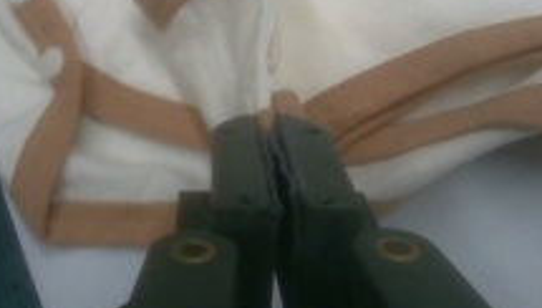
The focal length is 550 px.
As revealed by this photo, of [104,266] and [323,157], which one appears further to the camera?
[104,266]

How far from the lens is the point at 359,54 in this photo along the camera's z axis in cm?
14.7

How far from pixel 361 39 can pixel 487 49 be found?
3.3cm

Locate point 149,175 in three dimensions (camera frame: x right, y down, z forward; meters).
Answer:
(-0.031, 0.005, 0.140)

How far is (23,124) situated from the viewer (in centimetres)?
14.2

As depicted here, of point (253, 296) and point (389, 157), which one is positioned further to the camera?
point (389, 157)

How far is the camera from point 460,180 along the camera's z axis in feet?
0.442

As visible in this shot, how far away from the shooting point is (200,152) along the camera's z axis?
0.444 ft

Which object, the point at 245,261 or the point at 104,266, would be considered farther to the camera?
the point at 104,266

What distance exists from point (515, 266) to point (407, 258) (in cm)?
6.9

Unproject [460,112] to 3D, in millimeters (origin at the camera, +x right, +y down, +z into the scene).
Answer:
(42, -9, 127)

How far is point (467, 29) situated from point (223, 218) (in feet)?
0.318

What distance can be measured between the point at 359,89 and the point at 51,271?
0.088 metres

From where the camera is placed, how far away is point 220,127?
0.332 ft

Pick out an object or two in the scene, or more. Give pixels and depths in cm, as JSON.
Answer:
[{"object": "tan binding", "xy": [465, 51], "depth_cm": 12.8}]

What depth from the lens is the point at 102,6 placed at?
15.5 cm

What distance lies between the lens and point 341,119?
0.130 m

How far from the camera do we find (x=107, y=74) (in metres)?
0.147
